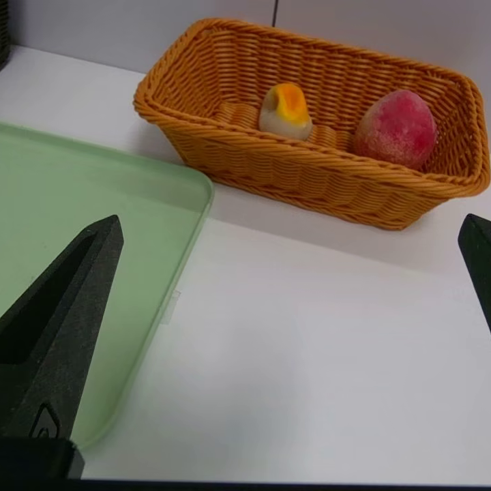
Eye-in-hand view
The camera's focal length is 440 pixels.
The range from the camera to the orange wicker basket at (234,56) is 481 mm.
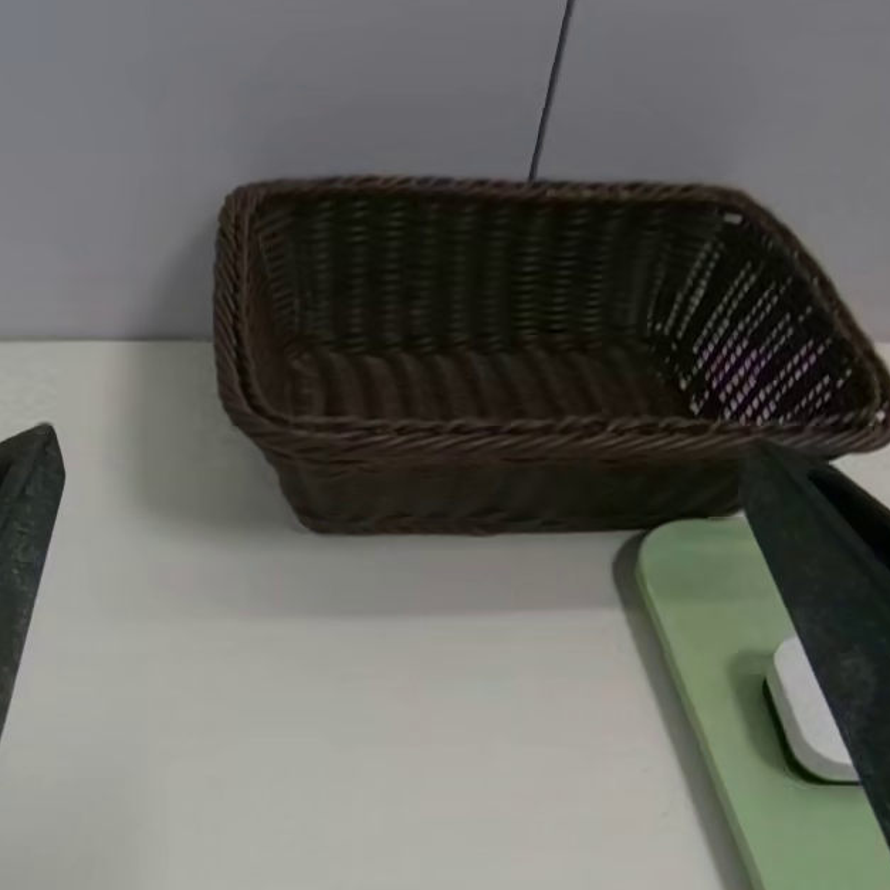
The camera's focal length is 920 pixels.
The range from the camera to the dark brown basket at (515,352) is 543 mm.
